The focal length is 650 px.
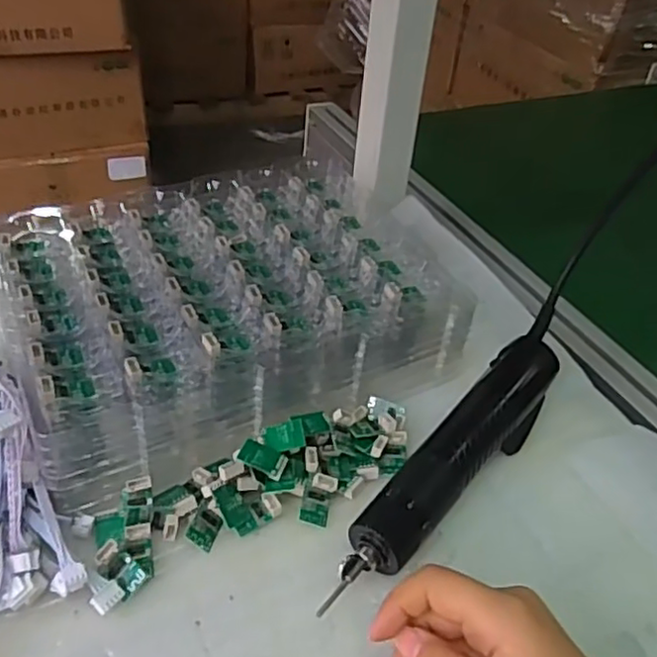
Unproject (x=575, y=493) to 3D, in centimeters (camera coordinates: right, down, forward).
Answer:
(14.9, 9.9, 39.7)

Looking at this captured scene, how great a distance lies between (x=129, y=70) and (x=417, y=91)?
4.922ft

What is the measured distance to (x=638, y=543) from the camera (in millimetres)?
373

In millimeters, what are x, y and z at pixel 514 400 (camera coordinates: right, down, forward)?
(117, 45, 414)

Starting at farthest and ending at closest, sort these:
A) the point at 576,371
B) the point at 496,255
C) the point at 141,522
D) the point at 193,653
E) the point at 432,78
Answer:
1. the point at 432,78
2. the point at 496,255
3. the point at 576,371
4. the point at 141,522
5. the point at 193,653

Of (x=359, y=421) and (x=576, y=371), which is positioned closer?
(x=359, y=421)

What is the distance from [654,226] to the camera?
1.231m

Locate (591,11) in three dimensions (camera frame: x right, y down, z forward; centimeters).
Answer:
(63.5, -76.7, 154.8)

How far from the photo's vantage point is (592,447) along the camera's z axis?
16.48 inches

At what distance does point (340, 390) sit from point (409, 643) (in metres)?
0.174

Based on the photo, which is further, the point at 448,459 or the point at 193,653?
the point at 448,459

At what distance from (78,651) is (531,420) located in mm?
289

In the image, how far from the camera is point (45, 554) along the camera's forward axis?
0.327 metres

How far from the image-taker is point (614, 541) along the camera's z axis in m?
0.375

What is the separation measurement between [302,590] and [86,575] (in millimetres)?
108

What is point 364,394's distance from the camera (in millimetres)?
437

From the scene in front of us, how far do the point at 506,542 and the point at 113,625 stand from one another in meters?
0.212

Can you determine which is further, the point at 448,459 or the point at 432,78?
the point at 432,78

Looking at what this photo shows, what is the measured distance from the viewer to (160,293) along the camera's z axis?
417mm

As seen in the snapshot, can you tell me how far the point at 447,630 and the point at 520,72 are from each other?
185.0cm

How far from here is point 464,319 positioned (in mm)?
447

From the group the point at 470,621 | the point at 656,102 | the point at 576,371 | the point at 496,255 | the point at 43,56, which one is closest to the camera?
the point at 470,621

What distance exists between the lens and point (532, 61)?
5.857 feet
